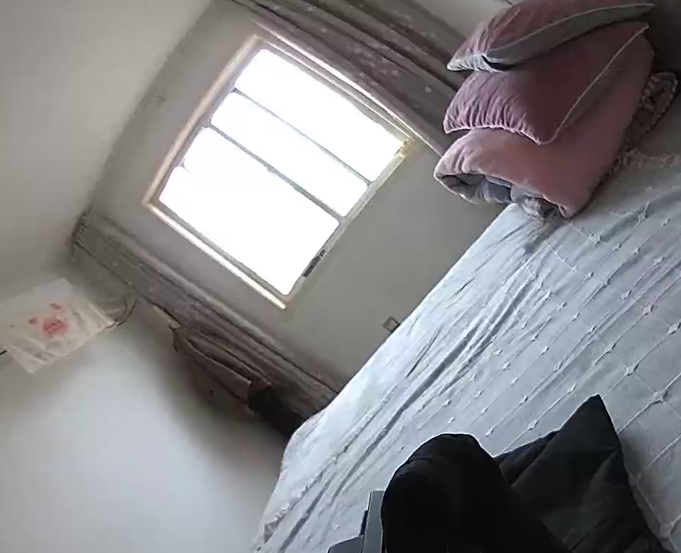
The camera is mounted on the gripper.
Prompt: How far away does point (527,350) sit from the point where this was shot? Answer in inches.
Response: ~26.7 inches

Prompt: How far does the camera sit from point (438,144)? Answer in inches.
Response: ~93.5 inches

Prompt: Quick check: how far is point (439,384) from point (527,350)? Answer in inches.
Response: ~11.0 inches

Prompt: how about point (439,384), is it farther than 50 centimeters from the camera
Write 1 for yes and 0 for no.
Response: 1

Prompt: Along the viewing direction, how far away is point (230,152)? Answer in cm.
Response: ~283.2 centimeters

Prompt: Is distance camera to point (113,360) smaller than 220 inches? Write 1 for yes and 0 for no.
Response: 1

